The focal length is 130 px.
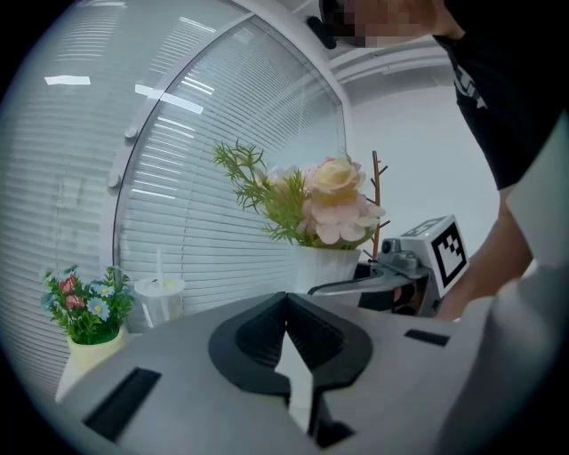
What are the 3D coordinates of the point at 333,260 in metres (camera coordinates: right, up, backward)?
(0.045, -0.031, -0.117)

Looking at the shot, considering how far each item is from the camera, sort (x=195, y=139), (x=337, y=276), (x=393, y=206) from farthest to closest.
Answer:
(x=393, y=206), (x=195, y=139), (x=337, y=276)

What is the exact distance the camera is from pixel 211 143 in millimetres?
317

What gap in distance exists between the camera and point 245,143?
1.296 ft

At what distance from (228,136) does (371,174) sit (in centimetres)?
117.3

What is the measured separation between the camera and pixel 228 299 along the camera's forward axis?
0.376 m

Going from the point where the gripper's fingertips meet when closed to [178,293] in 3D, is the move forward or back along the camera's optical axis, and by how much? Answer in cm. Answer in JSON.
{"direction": "forward", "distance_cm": 8.6}

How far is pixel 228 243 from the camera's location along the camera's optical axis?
37.7cm

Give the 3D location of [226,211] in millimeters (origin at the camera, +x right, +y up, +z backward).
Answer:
(-170, 47, -368)

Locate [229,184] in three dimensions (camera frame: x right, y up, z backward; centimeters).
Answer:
(-16.3, 12.7, -37.0)

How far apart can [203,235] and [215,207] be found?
0.271ft

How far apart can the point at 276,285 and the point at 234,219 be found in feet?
1.039

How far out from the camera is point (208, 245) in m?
0.335

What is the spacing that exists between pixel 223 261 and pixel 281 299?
1.069ft

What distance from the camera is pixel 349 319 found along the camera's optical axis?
0.211 ft

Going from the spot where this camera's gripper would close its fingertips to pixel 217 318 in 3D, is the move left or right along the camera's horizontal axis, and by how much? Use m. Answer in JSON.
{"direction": "left", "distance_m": 0.045}

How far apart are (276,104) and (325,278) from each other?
27.35 inches

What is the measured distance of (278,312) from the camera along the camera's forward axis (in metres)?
0.092

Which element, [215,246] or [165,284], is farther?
[215,246]

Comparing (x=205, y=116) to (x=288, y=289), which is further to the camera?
(x=288, y=289)

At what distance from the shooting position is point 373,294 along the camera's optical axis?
0.098m

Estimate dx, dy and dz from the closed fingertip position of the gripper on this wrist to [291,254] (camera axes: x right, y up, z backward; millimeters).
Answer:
(18, -65, -461)

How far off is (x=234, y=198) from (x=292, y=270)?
0.396 m

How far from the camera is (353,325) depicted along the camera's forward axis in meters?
0.058

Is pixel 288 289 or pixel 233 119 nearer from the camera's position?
pixel 233 119

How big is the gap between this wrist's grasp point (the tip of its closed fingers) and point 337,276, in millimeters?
44

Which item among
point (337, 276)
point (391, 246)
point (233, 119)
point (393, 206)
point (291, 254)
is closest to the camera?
point (337, 276)
